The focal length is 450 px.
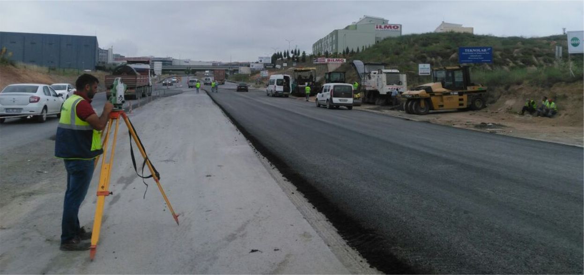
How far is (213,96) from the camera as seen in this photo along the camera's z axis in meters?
46.3

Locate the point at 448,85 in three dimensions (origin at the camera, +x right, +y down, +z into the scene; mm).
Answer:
(9488, -3130, 27062)

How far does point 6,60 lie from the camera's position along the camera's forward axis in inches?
1866

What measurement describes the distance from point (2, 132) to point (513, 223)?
1626 cm

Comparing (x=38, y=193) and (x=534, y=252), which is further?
(x=38, y=193)

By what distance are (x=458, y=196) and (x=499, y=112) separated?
20.9m

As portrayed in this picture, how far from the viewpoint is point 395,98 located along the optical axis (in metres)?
33.1

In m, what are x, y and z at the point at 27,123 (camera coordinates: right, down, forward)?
(-10.90, -0.57, 18.47)

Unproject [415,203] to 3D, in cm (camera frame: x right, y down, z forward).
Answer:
(190, 101, 689)

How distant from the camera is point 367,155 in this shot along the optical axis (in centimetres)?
1140

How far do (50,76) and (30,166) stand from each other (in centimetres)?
5377

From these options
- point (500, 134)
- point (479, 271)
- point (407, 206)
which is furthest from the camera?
point (500, 134)

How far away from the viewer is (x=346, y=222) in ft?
19.6

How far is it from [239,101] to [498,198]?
3194 cm

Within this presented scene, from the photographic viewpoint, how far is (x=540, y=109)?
74.5 ft

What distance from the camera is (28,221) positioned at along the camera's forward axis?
584cm

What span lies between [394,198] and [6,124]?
17358 millimetres

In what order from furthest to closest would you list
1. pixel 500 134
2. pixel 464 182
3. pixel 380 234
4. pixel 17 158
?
1. pixel 500 134
2. pixel 17 158
3. pixel 464 182
4. pixel 380 234

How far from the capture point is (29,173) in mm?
8953

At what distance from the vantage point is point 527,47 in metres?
53.5

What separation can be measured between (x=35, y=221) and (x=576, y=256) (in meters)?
6.51

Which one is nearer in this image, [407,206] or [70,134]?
[70,134]
